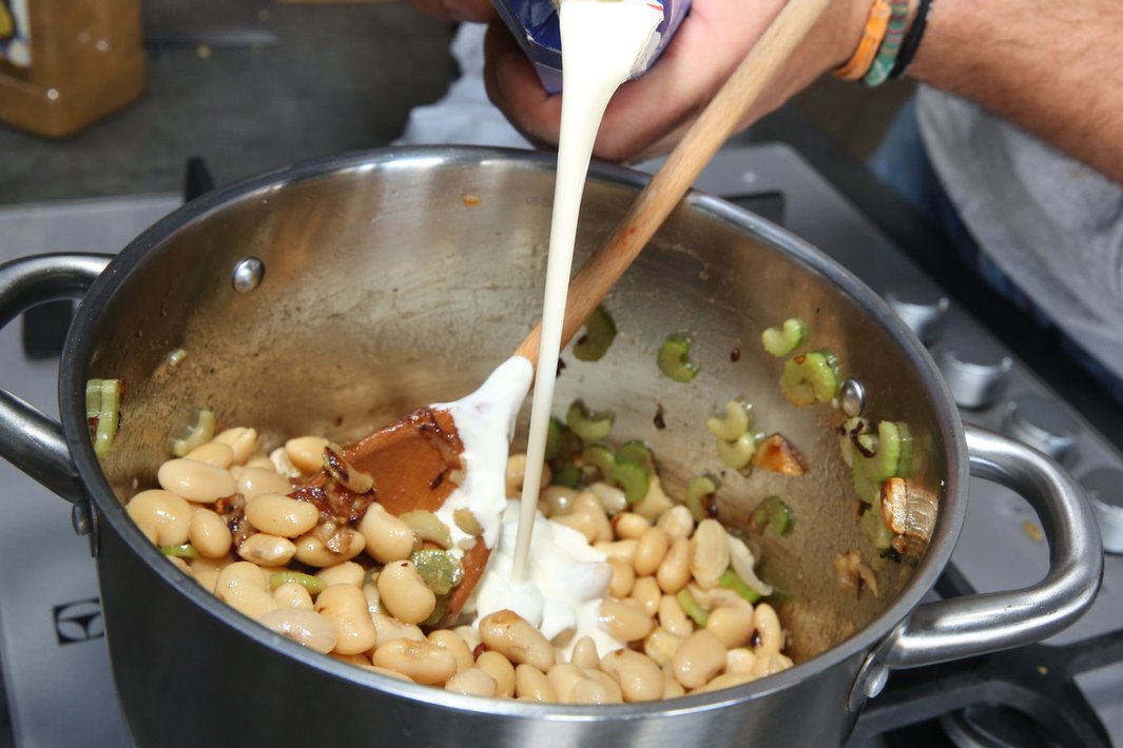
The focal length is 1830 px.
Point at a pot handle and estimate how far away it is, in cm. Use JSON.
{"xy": [1006, 606], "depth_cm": 44.0}
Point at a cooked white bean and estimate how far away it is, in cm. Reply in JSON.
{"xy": [417, 660], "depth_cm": 47.7}
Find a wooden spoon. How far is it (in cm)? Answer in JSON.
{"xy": [434, 432], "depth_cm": 53.6}
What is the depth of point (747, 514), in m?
0.60
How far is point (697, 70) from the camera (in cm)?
54.8
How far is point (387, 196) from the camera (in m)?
0.55
